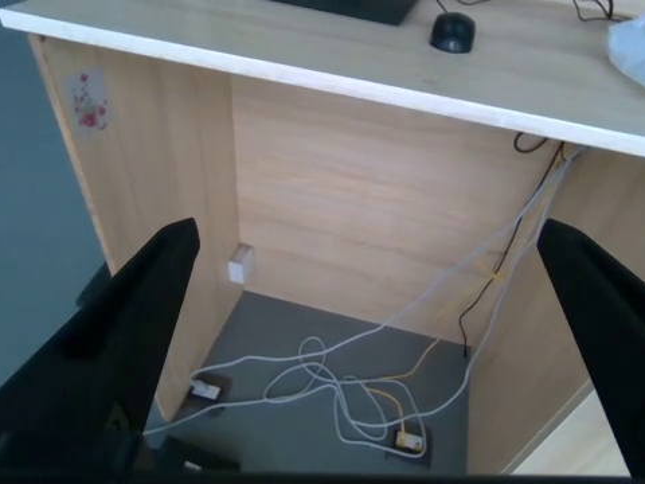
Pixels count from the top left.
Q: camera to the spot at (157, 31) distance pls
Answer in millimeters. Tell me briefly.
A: The spot at (157, 31) has a depth from the camera of 435 mm.
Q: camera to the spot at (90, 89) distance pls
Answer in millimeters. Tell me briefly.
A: The spot at (90, 89) has a depth from the camera of 555 mm.
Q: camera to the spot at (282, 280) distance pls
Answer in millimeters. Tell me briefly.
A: The spot at (282, 280) has a depth from the camera of 1309 mm.
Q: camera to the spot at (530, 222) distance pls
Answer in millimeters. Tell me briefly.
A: The spot at (530, 222) has a depth from the camera of 952 mm.
